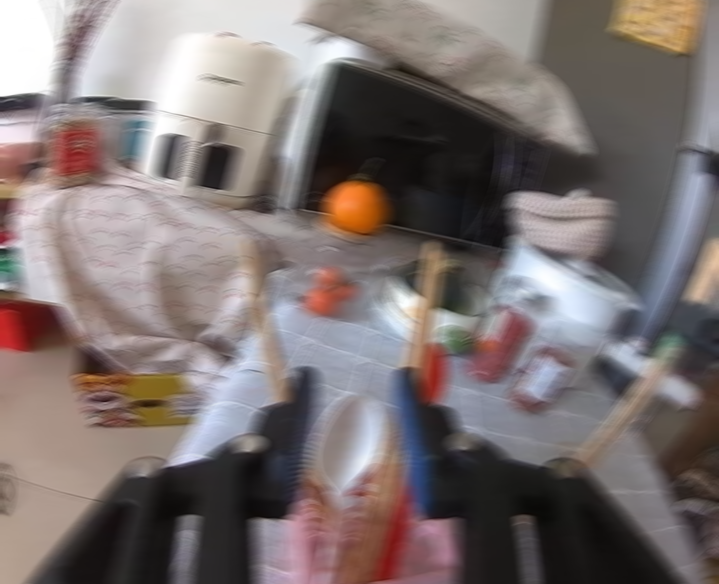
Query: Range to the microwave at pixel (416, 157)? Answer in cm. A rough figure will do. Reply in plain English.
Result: From the look of it, the microwave at pixel (416, 157) is 54 centimeters from the camera.
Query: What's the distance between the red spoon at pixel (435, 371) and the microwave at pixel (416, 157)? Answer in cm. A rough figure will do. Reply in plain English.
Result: Straight-line distance, the red spoon at pixel (435, 371) to the microwave at pixel (416, 157): 45 centimeters.
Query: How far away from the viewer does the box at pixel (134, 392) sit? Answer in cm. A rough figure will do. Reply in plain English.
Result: The range from the camera to the box at pixel (134, 392) is 50 centimeters.
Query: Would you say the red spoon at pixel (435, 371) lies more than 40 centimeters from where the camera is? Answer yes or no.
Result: no
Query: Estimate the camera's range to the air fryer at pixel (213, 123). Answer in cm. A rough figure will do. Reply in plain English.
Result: The depth of the air fryer at pixel (213, 123) is 45 centimeters.
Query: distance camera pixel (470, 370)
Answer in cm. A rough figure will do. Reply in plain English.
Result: From the lens, pixel (470, 370) is about 46 centimeters away.
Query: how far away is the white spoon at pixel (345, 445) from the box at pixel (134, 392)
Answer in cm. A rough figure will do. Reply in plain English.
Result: The real-world distance between the box at pixel (134, 392) and the white spoon at pixel (345, 445) is approximately 53 centimeters.
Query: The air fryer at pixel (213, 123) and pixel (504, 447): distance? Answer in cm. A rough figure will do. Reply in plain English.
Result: Going straight from the air fryer at pixel (213, 123) to pixel (504, 447) covers 60 centimeters.
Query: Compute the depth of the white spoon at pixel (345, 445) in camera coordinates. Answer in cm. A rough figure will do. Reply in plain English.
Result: From the lens, the white spoon at pixel (345, 445) is about 16 centimeters away.
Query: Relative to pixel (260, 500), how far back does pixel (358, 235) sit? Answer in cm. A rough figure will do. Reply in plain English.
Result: Seen from the camera, pixel (358, 235) lies further off than pixel (260, 500) by about 40 centimeters.
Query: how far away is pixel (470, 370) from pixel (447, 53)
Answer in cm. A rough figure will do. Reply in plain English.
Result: Straight-line distance, pixel (447, 53) to pixel (470, 370): 49 centimeters.
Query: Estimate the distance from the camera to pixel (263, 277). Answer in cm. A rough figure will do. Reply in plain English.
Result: From where the picture was taken, pixel (263, 277) is about 54 centimeters away.
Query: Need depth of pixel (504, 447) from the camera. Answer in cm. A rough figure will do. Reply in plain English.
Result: From the lens, pixel (504, 447) is about 34 centimeters away.
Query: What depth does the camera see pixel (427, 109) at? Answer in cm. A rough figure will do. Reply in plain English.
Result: The photo places pixel (427, 109) at a depth of 49 centimeters.
